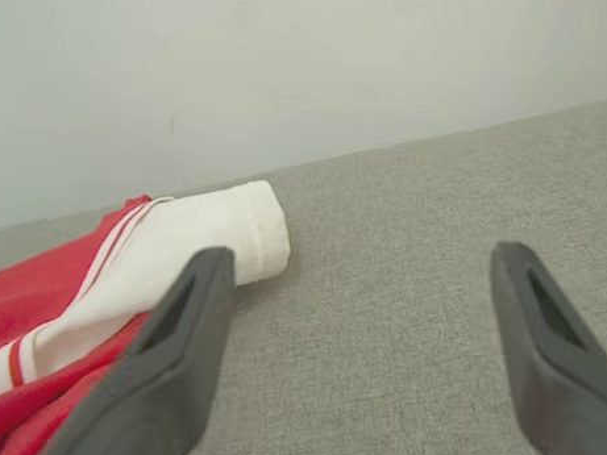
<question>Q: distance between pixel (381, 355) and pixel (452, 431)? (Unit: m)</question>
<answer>0.046 metres</answer>
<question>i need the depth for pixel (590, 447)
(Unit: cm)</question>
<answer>7.3 centimetres</answer>
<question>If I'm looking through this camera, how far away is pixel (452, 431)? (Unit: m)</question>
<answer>0.216 metres</answer>
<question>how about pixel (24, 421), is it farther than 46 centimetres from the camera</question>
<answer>no</answer>
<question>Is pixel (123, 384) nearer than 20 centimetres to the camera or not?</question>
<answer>yes</answer>
